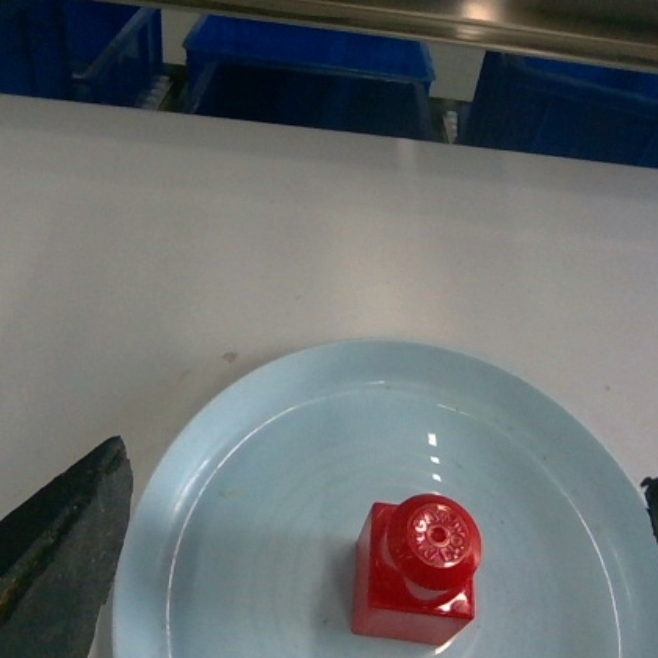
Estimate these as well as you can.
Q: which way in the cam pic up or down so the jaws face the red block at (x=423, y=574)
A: Down
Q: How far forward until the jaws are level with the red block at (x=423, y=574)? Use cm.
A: Approx. 3.2 cm
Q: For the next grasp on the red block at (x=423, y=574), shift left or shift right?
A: Right
